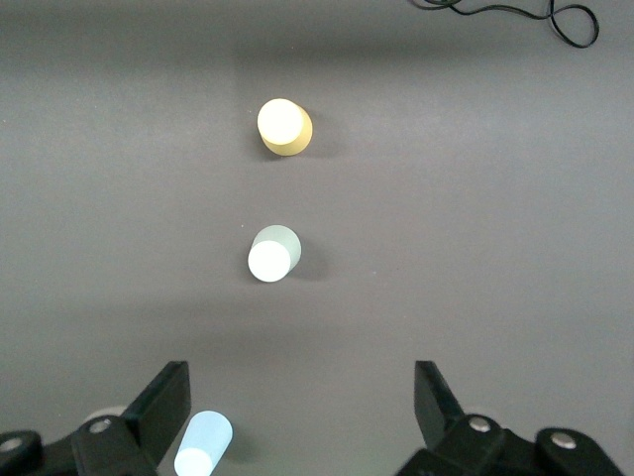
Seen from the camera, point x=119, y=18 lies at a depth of 54.3 cm.
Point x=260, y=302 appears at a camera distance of 60.7 cm.
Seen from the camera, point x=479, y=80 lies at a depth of 54.9 cm.
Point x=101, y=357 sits 62.6 cm from the camera.
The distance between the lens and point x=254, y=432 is 64.3 cm.
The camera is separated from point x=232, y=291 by 60.5 cm.
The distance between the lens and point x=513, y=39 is 53.9 cm.
